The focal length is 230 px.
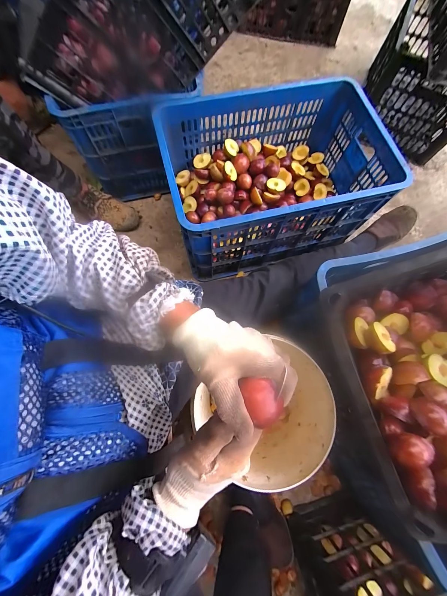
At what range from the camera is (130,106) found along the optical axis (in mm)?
538

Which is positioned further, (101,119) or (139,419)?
(101,119)

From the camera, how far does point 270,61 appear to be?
1093mm

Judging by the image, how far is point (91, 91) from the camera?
55.1 cm

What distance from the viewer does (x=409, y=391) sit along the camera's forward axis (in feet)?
1.184

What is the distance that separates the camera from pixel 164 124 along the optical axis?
1.938 feet

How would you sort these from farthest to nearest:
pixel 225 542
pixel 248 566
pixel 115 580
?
pixel 225 542 > pixel 248 566 > pixel 115 580

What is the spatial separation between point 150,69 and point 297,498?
3.739ft

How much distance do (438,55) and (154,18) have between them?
750 mm

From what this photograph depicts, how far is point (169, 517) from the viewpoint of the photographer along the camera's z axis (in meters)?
0.225

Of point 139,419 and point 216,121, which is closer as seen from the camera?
point 139,419

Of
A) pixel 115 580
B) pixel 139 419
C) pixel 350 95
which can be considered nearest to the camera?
pixel 115 580

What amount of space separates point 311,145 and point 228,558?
1.049 metres

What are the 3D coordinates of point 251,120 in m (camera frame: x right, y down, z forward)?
(0.077, -0.484, 0.633)

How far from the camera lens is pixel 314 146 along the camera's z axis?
2.483 feet

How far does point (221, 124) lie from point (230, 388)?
685 millimetres

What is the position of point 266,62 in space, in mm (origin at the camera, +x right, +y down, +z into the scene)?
(202, -1100, 1087)

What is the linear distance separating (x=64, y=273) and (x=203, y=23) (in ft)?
2.136

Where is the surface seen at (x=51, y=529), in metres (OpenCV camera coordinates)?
(-0.161, 0.216, 0.217)

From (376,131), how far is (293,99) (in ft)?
0.745

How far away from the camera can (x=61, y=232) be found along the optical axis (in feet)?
0.738

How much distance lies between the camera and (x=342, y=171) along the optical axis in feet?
2.285

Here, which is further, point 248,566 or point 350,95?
point 350,95
